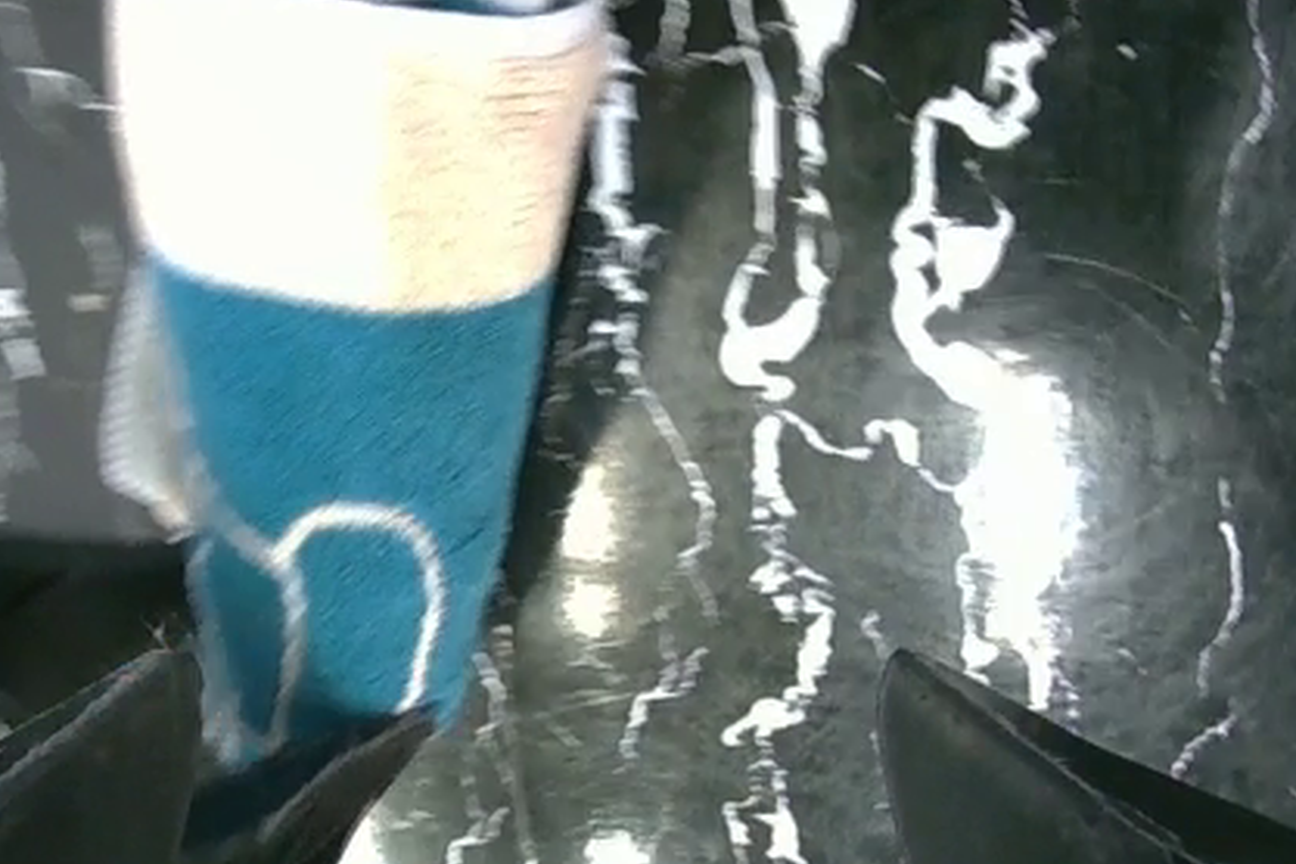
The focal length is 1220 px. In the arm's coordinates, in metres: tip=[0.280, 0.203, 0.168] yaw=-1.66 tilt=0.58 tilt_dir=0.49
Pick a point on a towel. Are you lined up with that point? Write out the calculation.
Towel: at (362, 60)
Going straight down, the gripper lands at: (773, 365)
Error right in the image: about -0.056 m
Error up in the image: about 0.069 m
Image right, in the arm's axes = (cos(yaw), sin(yaw)) = (cos(-1.66), sin(-1.66)) = (-0.089, -0.996)
Image up, in the arm's axes = (-sin(yaw), cos(yaw)) = (0.996, -0.089)
Move = error right * image right + error up * image up = -0.056 * (-0.089, -0.996) + 0.069 * (0.996, -0.089) = (0.074, 0.050) m
New position = tip + move = (0.280, 0.203) + (0.074, 0.050) = (0.354, 0.253) m
Length of the move = sqrt(0.074^2 + 0.050^2) = 0.089 m
Lined up (within 0.02 m)? 0.089 >= 0.02, so no
